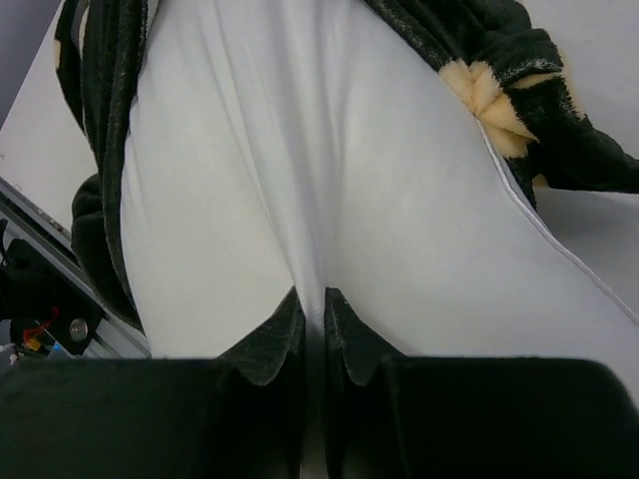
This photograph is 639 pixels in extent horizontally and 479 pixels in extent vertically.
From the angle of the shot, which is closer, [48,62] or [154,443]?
[154,443]

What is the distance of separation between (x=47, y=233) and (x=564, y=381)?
650mm

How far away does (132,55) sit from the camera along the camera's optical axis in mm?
234

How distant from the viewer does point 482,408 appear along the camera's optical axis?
3.0 centimetres

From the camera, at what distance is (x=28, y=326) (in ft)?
1.705

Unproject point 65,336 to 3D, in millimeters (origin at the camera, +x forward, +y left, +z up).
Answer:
(497, 315, -116)

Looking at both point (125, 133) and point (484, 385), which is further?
point (125, 133)

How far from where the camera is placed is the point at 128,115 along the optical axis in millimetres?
238

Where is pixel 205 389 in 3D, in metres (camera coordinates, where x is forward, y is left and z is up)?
(0.034, 0.009, -0.013)

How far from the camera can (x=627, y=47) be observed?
31.9 cm

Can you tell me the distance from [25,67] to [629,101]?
0.812 m

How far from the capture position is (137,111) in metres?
0.235

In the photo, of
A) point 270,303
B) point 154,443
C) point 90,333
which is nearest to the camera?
point 154,443

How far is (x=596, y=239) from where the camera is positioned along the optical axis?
31.3 centimetres

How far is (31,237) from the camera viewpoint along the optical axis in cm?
54.0

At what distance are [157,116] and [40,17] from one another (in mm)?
594

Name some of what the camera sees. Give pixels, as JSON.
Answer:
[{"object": "pillow", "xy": [249, 170]}]

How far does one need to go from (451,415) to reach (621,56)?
0.418 metres
